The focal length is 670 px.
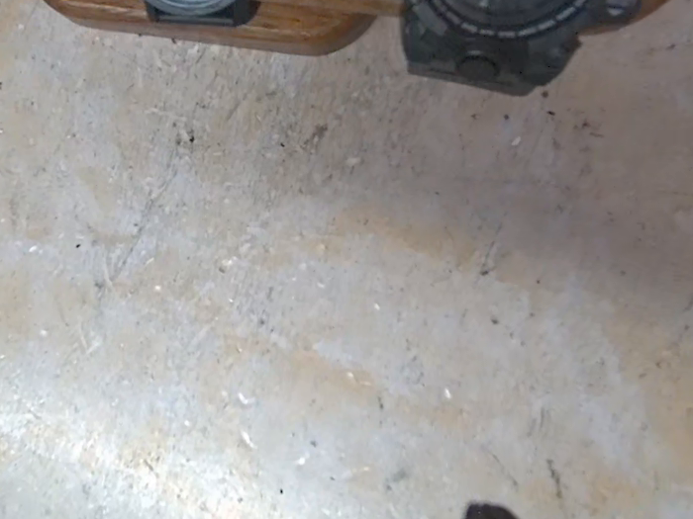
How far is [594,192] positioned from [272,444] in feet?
0.436

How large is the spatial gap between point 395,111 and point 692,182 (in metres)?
0.094

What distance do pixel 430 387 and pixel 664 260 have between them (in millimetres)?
82

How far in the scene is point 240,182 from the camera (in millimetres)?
235

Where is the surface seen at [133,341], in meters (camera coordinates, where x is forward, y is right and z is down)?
(0.238, -0.079, 0.028)

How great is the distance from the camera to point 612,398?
0.238 m

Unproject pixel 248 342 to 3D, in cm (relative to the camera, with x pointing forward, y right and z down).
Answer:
(23.8, -3.6, 2.7)

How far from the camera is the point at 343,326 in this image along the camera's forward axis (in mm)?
237

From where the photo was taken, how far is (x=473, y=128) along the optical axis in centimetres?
23.4

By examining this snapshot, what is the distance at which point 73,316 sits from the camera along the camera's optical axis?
23.8 cm

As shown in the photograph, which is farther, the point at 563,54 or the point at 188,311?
the point at 188,311

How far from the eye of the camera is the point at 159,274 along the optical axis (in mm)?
237

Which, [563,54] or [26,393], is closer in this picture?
[563,54]

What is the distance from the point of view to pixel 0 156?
0.235 m

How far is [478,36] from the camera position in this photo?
14.4cm

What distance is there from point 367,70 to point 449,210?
2.07 inches

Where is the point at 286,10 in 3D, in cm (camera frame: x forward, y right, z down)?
(16.3, -1.6, -5.9)

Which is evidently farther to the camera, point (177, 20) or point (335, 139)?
point (335, 139)

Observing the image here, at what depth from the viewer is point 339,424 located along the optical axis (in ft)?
0.784

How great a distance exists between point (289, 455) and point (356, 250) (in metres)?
0.071
